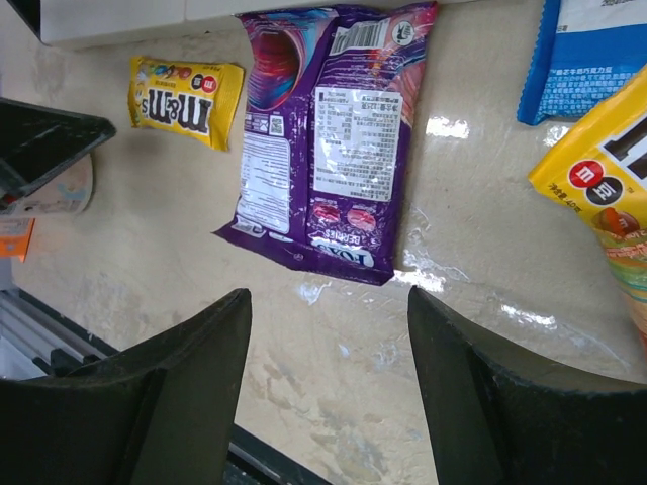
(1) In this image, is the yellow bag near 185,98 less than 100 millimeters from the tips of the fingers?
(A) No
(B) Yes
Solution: A
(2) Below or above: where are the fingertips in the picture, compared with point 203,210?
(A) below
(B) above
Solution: A
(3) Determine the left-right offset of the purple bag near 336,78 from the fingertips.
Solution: 4 millimeters right
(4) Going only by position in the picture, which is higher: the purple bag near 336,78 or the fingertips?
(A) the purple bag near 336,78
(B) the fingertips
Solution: A
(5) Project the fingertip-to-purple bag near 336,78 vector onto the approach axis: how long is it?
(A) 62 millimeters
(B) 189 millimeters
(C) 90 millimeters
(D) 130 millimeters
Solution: D
